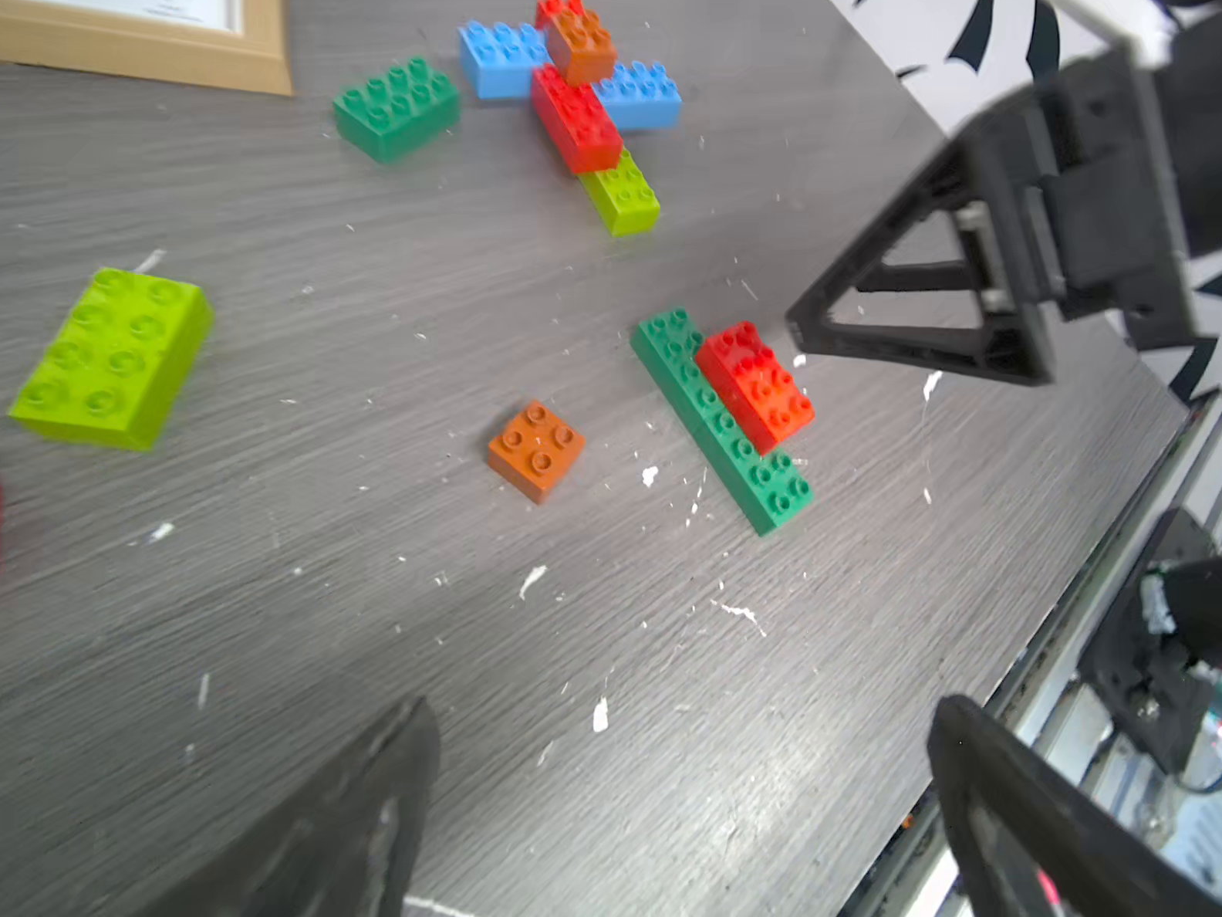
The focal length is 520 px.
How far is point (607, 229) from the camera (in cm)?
33.6
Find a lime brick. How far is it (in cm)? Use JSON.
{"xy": [102, 387], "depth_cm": 18.6}
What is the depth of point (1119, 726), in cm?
30.5
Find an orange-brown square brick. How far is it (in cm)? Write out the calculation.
Pixel: (534, 451)
Endpoints: (509, 481), (559, 418)
Size in pixels = √((559 - 509)² + (481 - 418)²) = 80 px
Actual size ≈ 3.5 cm
Distance = focal length × actual size / size in pixels = 520 × 3.5 / 80 = 22.8 cm
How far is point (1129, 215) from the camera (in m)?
0.120
